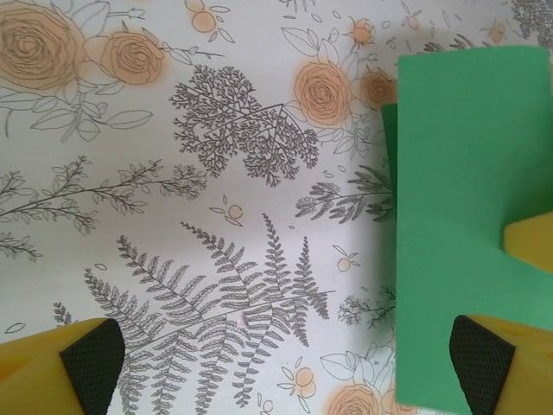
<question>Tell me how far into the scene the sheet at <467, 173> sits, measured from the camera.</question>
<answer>Around 17.7 centimeters.</answer>
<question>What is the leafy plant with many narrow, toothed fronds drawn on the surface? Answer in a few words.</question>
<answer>A printed fern.</answer>
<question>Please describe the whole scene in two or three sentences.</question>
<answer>A plain green item, which looks like folded paper or card, rests on the right side of a white surface printed with ferns, sprigs and orange-tinted flowers. Yellow gripper parts with black pads reach in from the lower corners, and another yellow piece shows at the right edge.</answer>
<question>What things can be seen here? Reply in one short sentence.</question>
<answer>I can see a flat green item, a white surface printed with plants and flowers, and yellow and black gripper parts.</answer>
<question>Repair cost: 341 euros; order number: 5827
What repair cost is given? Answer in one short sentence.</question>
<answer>The repair cost is 341 euros.</answer>
